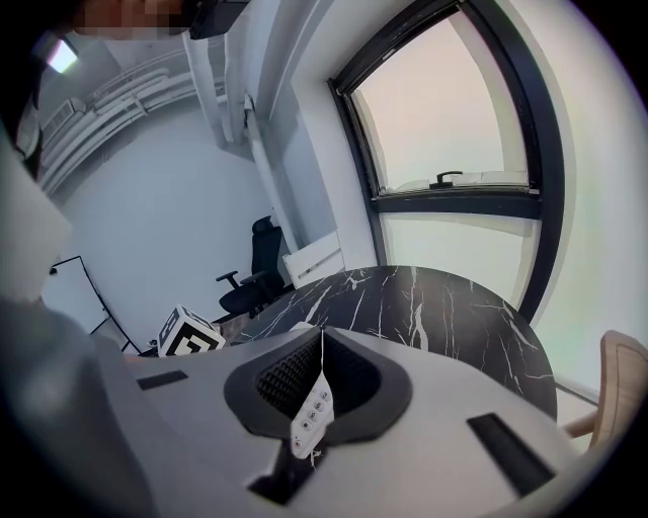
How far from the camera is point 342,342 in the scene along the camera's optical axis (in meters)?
0.083

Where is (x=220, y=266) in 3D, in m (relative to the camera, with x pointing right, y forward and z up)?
(-1.298, 1.689, -0.121)

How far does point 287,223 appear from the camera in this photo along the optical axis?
4.739ft

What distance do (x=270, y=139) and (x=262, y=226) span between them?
94.9cm

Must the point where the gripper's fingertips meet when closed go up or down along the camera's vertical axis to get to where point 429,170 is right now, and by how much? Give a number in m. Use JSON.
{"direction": "up", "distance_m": 0.479}

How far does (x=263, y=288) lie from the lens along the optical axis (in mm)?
1294

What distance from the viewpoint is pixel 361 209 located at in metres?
0.985

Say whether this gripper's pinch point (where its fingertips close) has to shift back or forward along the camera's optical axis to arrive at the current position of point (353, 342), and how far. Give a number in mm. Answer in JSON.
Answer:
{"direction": "back", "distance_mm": 24}

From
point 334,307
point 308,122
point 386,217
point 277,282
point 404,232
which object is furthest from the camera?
point 277,282

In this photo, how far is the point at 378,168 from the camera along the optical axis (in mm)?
861

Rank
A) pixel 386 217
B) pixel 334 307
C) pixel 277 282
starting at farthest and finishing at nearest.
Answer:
pixel 277 282 → pixel 386 217 → pixel 334 307

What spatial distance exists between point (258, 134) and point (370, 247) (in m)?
1.398

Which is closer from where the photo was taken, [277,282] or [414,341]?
[414,341]

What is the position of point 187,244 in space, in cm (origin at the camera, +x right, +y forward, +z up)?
(-163.3, 146.9, 14.9)

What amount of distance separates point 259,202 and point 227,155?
718 millimetres

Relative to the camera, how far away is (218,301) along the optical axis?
1.753 metres

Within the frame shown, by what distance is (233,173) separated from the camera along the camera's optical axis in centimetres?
153.1

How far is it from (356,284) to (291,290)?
1.669 metres

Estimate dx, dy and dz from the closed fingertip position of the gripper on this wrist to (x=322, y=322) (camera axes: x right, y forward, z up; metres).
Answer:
(0.000, 0.309, -0.133)

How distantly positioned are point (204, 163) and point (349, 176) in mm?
1735

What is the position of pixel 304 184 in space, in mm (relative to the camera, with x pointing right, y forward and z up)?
(-160, 1119, 560)

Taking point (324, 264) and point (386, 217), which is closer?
point (324, 264)

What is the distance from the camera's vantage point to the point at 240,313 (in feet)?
4.154

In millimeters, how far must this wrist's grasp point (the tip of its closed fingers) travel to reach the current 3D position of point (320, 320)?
347

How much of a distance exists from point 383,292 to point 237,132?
190.1 cm

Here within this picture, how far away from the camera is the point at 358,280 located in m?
0.554

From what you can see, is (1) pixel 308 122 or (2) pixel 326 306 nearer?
(2) pixel 326 306
